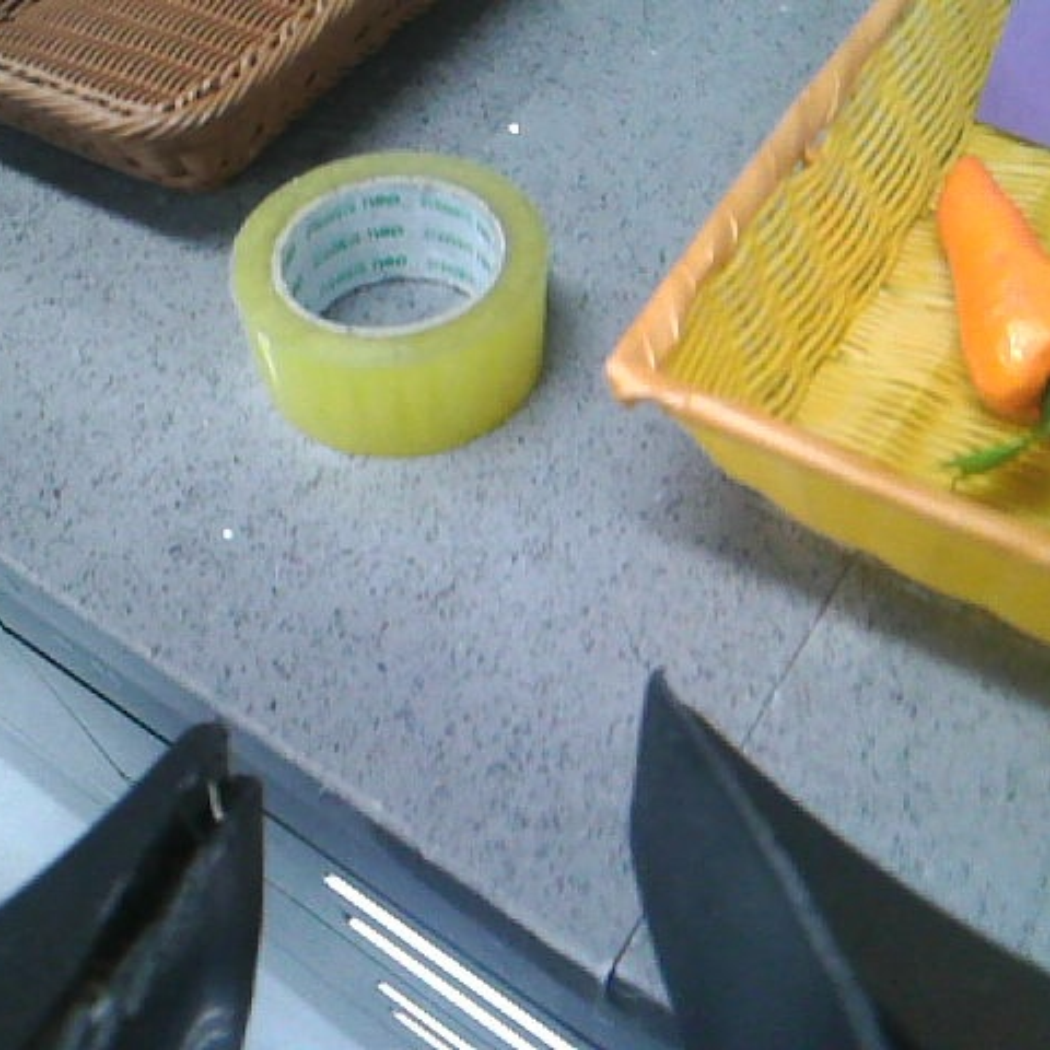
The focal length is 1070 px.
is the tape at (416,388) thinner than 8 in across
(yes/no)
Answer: Yes
